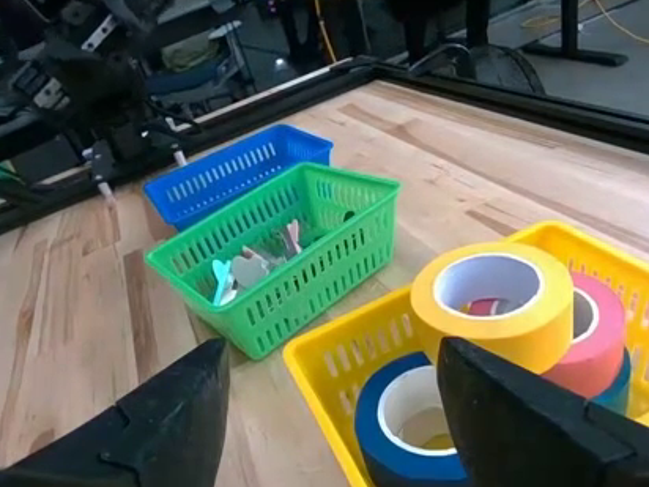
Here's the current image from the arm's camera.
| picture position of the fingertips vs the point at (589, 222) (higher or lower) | lower |
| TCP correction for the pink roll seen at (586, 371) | 10.1 centimeters right, 4.8 centimeters down |
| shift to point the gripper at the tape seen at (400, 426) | 3.2 centimeters right, 7.3 centimeters down |
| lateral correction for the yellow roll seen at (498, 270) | right |
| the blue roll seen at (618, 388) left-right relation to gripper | right |
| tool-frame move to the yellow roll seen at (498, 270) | 7.7 centimeters right, 2.0 centimeters down, 10.7 centimeters forward |
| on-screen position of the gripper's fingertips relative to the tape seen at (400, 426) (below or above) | above |
